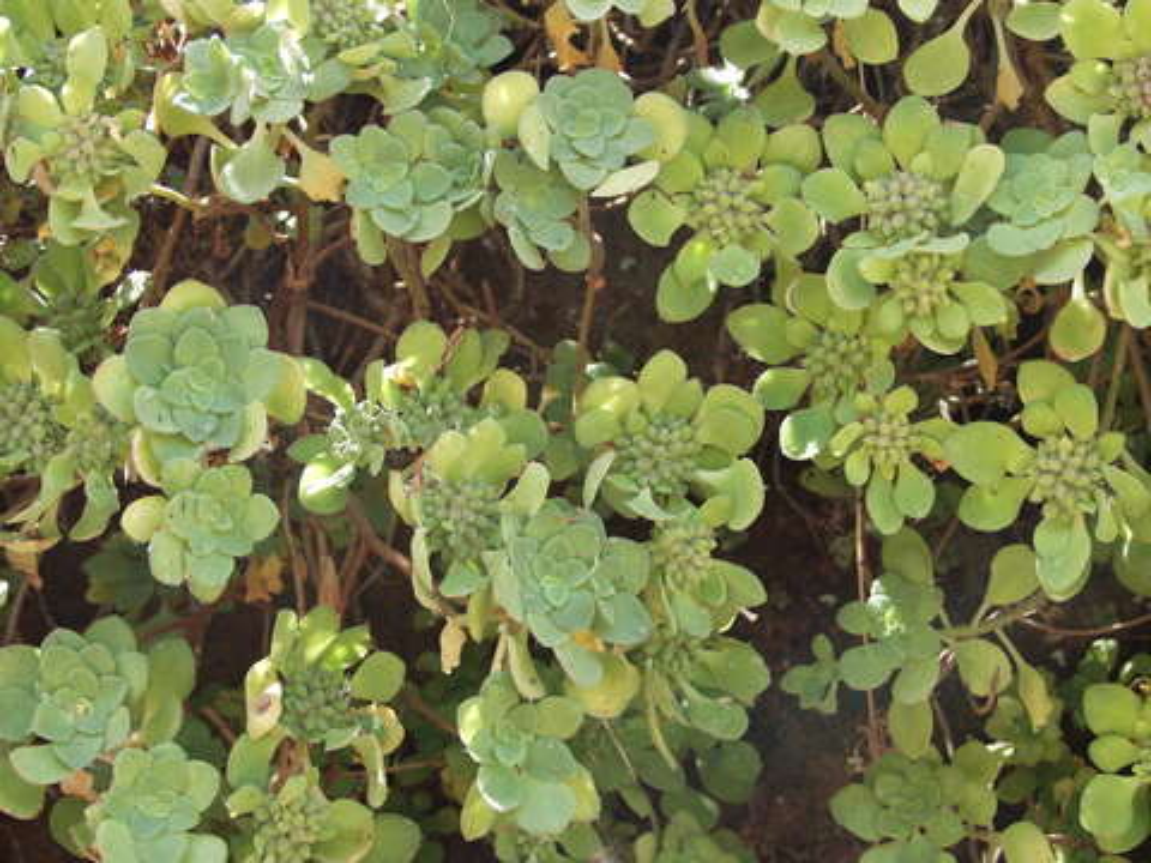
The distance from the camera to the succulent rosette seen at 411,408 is 103.9 cm.
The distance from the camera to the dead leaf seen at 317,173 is 102.2 cm.
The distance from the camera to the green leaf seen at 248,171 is 99.5 cm.
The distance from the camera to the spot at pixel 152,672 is 105.4 cm.
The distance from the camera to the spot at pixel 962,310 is 100.0 cm.
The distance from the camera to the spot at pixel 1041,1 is 104.3 cm.
